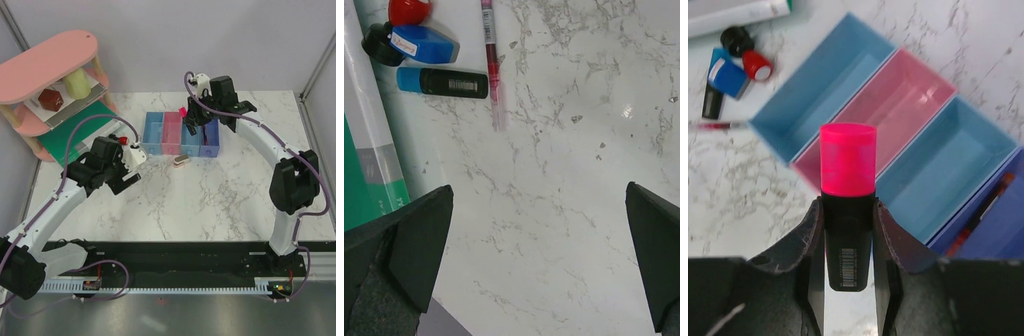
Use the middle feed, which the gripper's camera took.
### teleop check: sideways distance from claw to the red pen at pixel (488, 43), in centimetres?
4.7 to the left

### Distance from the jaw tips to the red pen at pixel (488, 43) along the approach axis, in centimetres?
17.3

